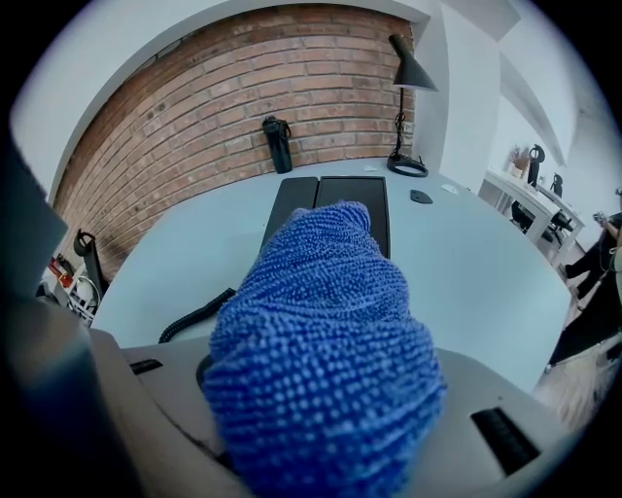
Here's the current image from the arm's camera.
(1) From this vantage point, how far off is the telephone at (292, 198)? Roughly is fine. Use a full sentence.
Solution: The z-distance from the camera to the telephone at (292, 198) is 15 centimeters.
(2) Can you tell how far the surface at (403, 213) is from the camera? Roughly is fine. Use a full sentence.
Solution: Seen from the camera, the surface at (403, 213) lies at a depth of 26 centimeters.
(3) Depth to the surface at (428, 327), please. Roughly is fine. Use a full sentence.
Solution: The estimated depth of the surface at (428, 327) from the camera is 12 centimeters.
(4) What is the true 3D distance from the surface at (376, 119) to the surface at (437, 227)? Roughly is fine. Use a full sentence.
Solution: The Euclidean distance from the surface at (376, 119) to the surface at (437, 227) measures 57 centimeters.
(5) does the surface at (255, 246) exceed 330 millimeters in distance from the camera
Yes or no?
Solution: No
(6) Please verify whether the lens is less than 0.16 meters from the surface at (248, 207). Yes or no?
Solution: No
